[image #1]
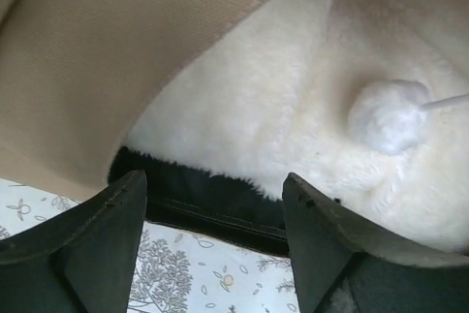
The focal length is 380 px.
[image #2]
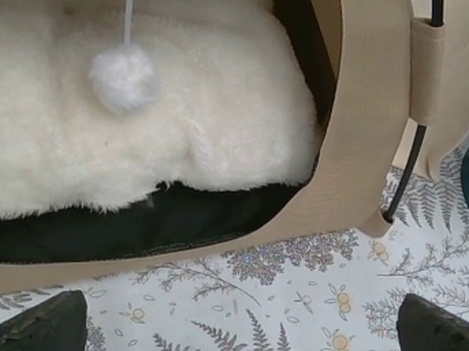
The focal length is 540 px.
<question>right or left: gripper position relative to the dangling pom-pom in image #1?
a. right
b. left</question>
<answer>b</answer>
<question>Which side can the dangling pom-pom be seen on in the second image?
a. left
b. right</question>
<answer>a</answer>
